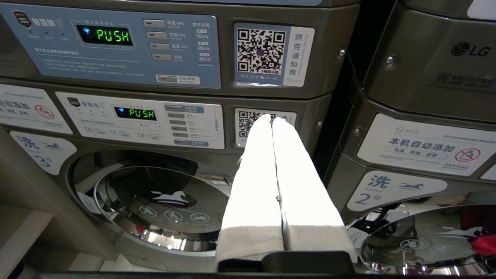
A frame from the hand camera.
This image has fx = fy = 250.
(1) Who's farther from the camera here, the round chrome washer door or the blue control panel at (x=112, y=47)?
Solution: The round chrome washer door, by depth.
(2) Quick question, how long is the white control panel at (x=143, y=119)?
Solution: Somewhere around 285 millimetres.
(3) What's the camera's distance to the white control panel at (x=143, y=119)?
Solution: The depth is 447 millimetres.
